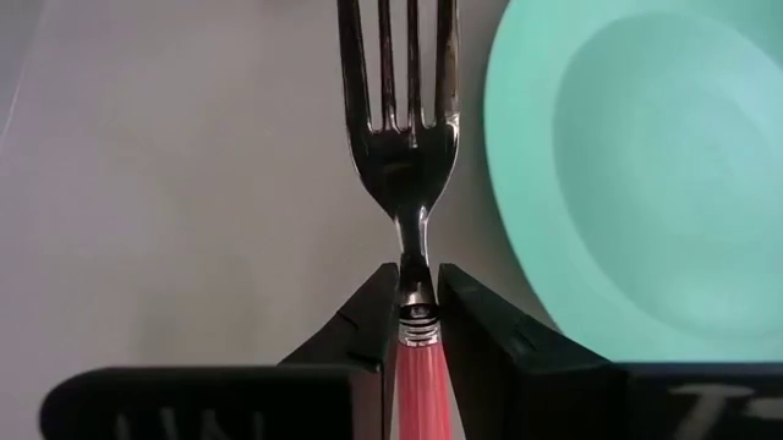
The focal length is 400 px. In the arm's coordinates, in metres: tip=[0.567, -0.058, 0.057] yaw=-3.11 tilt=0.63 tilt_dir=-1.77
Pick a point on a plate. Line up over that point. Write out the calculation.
Plate: pixel (636, 160)
Spot straight below the gripper: (426, 286)
Gap right in the image ~ 0.123 m
Gap up in the image ~ 0.068 m
Image right, in the arm's axes = (cos(yaw), sin(yaw)) = (cos(-3.11), sin(-3.11)) = (-1.000, -0.032)
Image up, in the arm's axes = (-sin(yaw), cos(yaw)) = (0.032, -1.000)
Move = gap right * image right + gap up * image up = 0.123 * (-1.000, -0.032) + 0.068 * (0.032, -1.000) = (-0.121, -0.072) m
New position = tip + move = (0.567, -0.058) + (-0.121, -0.072) = (0.446, -0.130) m
Distance to move = sqrt((-0.121)**2 + (-0.072)**2) = 0.141 m
Lined up before moving (within 0.02 m)? 0.141 >= 0.02, so no
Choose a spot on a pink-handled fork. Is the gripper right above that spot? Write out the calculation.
Pink-handled fork: pixel (412, 169)
Spot straight below the gripper: (426, 286)
Gap right in the image ~ -0.007 m
Gap up in the image ~ 0.027 m
Image right, in the arm's axes = (cos(yaw), sin(yaw)) = (cos(-3.11), sin(-3.11)) = (-1.000, -0.032)
Image up, in the arm's axes = (-sin(yaw), cos(yaw)) = (0.032, -1.000)
Move = gap right * image right + gap up * image up = -0.007 * (-1.000, -0.032) + 0.027 * (0.032, -1.000) = (0.008, -0.027) m
New position = tip + move = (0.567, -0.058) + (0.008, -0.027) = (0.575, -0.085) m
Distance to move = sqrt(0.008**2 + (-0.027)**2) = 0.028 m
Lined up (within 0.02 m)? 0.028 >= 0.02, so no
